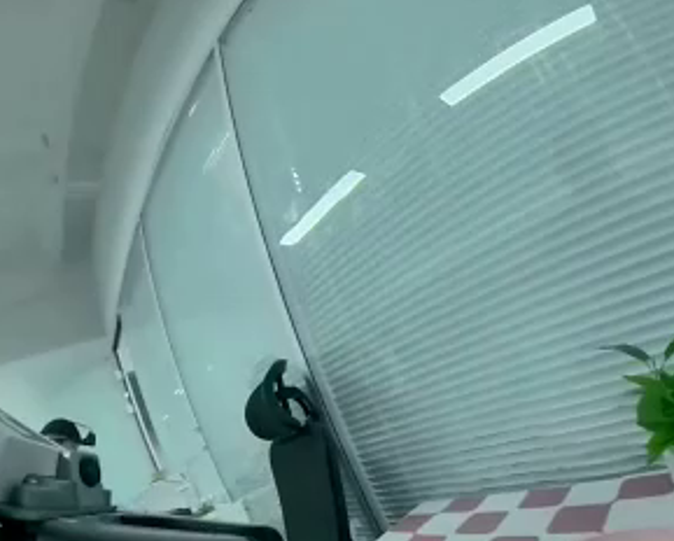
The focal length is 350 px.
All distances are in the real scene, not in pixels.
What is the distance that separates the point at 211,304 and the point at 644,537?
1.44 m

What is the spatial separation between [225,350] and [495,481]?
1.07 m

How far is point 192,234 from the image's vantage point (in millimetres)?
1505

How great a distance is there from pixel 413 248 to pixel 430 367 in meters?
0.24

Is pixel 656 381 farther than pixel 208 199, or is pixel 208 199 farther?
pixel 208 199

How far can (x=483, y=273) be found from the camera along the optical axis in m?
0.59

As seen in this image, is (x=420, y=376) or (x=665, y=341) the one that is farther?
(x=420, y=376)

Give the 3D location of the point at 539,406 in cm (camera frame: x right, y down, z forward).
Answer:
(33.9, 21.9, 49.7)

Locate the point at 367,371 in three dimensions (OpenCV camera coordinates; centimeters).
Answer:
(6.4, 23.4, 81.6)

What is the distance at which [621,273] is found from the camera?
0.42 m

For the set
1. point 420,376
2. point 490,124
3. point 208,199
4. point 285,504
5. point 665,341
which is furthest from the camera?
point 208,199

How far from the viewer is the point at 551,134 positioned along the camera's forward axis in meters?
0.51

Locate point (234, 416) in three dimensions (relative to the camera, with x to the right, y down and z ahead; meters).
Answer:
(-0.422, 0.531, 1.333)

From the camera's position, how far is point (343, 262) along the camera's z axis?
2.838 ft

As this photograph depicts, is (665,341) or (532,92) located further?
(532,92)

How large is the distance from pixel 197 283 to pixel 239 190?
0.48 metres

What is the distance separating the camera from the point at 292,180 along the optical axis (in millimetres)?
1012

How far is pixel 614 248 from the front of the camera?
0.43 meters

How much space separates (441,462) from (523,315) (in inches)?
14.81

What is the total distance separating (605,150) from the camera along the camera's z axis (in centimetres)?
44.6

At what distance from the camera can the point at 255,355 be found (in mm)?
1158

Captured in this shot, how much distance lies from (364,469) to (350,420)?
5.58 inches

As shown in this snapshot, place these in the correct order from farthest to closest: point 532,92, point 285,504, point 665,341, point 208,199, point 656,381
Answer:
1. point 208,199
2. point 285,504
3. point 532,92
4. point 665,341
5. point 656,381
